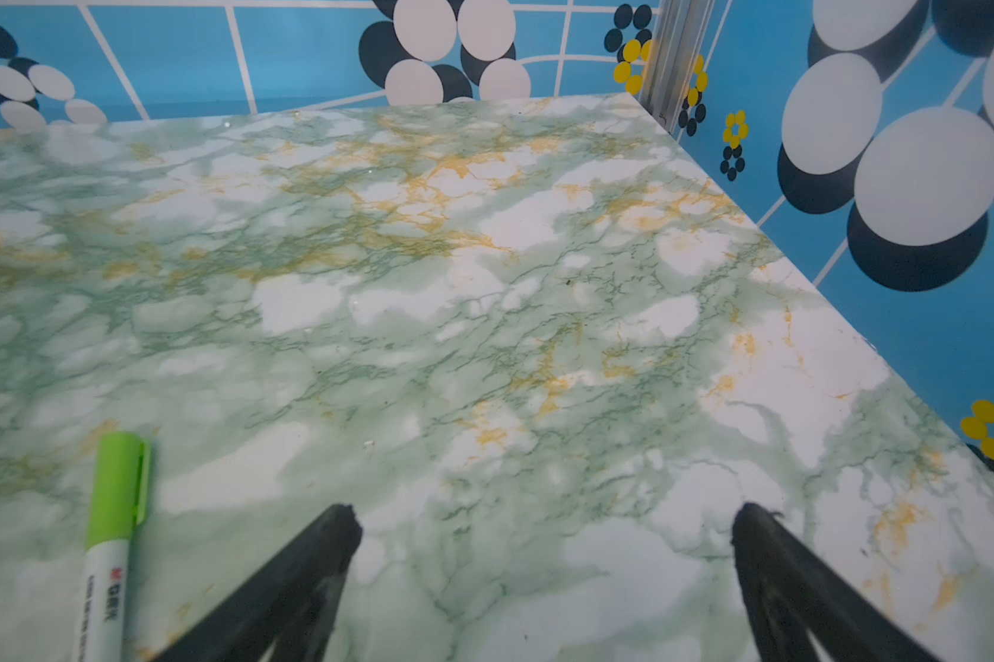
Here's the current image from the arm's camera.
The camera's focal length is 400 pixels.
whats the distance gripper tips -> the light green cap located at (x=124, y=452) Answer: approximately 170mm
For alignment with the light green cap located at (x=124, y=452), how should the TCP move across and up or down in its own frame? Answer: left by 159mm, then down by 30mm
